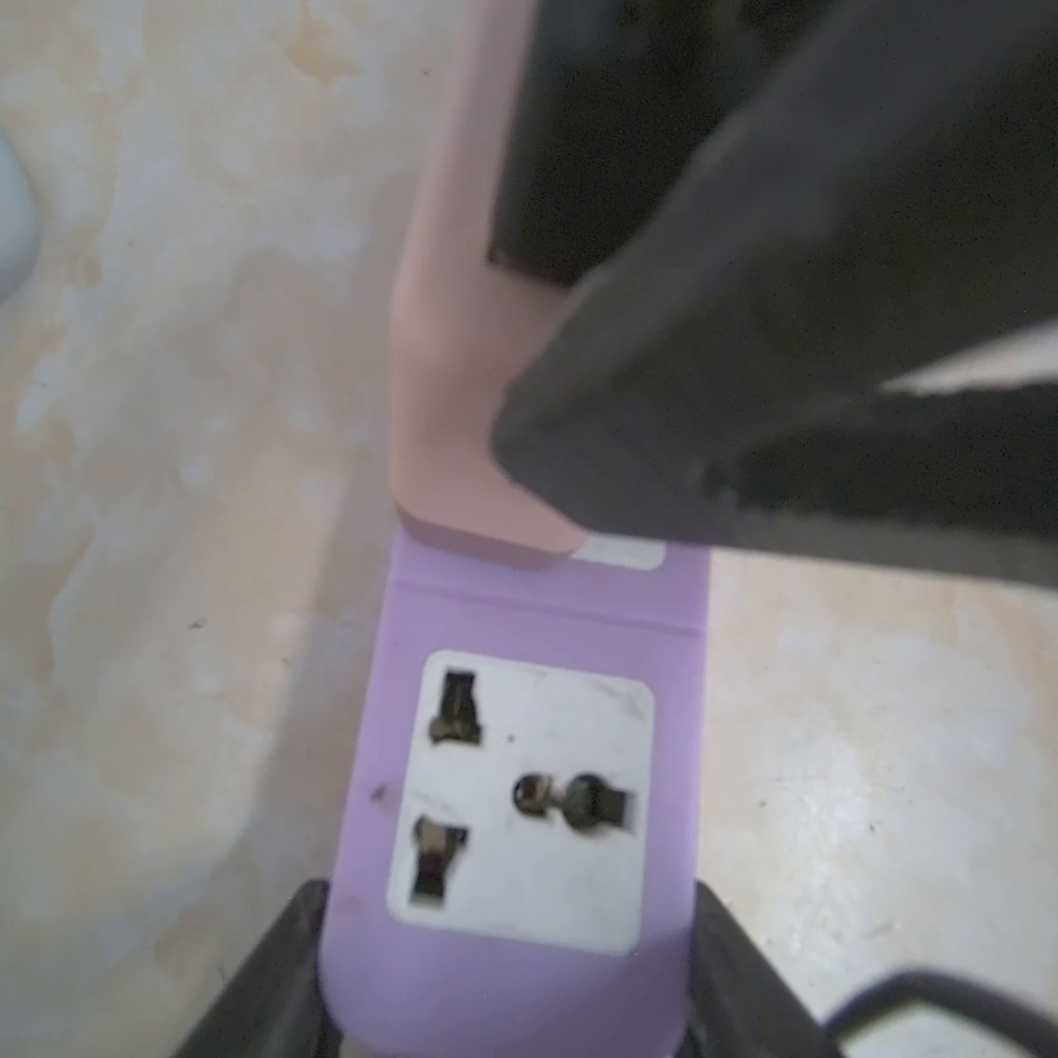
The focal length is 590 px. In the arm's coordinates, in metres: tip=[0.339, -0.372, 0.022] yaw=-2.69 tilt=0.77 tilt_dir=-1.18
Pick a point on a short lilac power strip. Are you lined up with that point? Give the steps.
Short lilac power strip: pixel (509, 920)
Spot straight below the gripper: (475, 876)
Gap right in the picture ≈ 0.003 m
Gap up in the picture ≈ 0.001 m
Picture right, in the arm's axes = (cos(yaw), sin(yaw)) = (cos(-2.69), sin(-2.69)) = (-0.900, -0.436)
Picture up, in the arm's axes = (-sin(yaw), cos(yaw)) = (0.436, -0.900)
Move = gap right × picture right + gap up × picture up = 0.003 × (-0.900, -0.436) + 0.001 × (0.436, -0.900) = (-0.002, -0.002) m
New position = tip + move = (0.339, -0.372) + (-0.002, -0.002) = (0.337, -0.374) m
Length of the move = √((-0.002)² + (-0.002)²) = 0.003 m
Lined up (within 0.02 m)? 0.003 < 0.02, so yes
